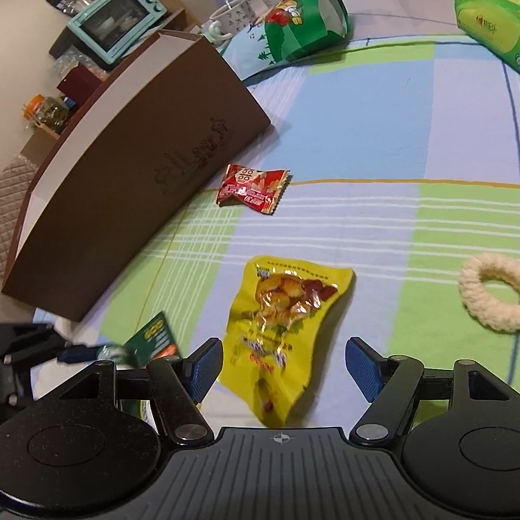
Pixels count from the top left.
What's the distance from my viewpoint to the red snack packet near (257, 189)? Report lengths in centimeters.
24.9 centimeters.
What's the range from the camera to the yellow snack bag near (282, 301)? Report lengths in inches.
7.5 inches.
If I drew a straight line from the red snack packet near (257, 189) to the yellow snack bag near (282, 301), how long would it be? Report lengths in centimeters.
10.5 centimeters.
